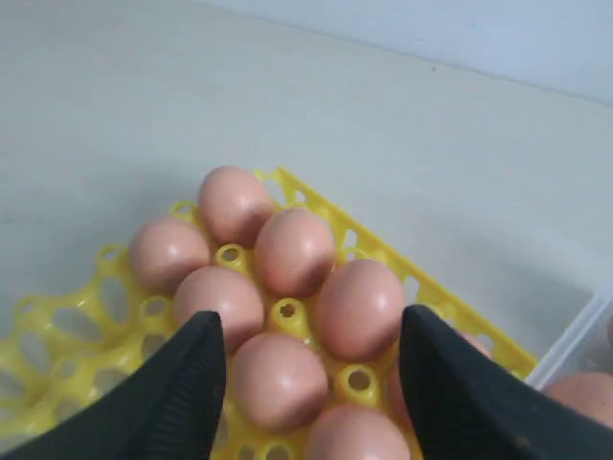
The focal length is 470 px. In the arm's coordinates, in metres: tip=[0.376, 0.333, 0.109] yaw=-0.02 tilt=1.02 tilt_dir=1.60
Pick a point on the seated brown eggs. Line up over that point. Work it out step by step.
Seated brown eggs: pixel (358, 306)
Going straight down, the gripper lands at: (322, 426)
Error right in the image ≈ 0.017 m
Error up in the image ≈ 0.048 m
Image right, in the arm's axes = (cos(yaw), sin(yaw)) = (cos(-0.02), sin(-0.02)) = (1.000, -0.020)
Image up, in the arm's axes = (-sin(yaw), cos(yaw)) = (0.020, 1.000)
Move = error right × image right + error up × image up = 0.017 × (1.000, -0.020) + 0.048 × (0.020, 1.000) = (0.018, 0.048) m
New position = tip + move = (0.376, 0.333) + (0.018, 0.048) = (0.394, 0.381) m
Distance to move = √(0.018² + 0.048²) = 0.051 m
Lined up before moving (within 0.02 m)? 0.051 ≥ 0.02, so no
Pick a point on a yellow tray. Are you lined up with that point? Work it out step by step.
Yellow tray: pixel (56, 334)
Going straight down, the gripper lands at: (322, 426)
Error right in the image ≈ -0.135 m
Error up in the image ≈ 0.052 m
Image right, in the arm's axes = (cos(yaw), sin(yaw)) = (cos(-0.02), sin(-0.02)) = (1.000, -0.020)
Image up, in the arm's axes = (-sin(yaw), cos(yaw)) = (0.020, 1.000)
Move = error right × image right + error up × image up = -0.135 × (1.000, -0.020) + 0.052 × (0.020, 1.000) = (-0.134, 0.055) m
New position = tip + move = (0.376, 0.333) + (-0.134, 0.055) = (0.242, 0.388) m
Distance to move = √((-0.134)² + 0.055²) = 0.145 m
Lined up (within 0.02 m)? 0.145 ≥ 0.02, so no
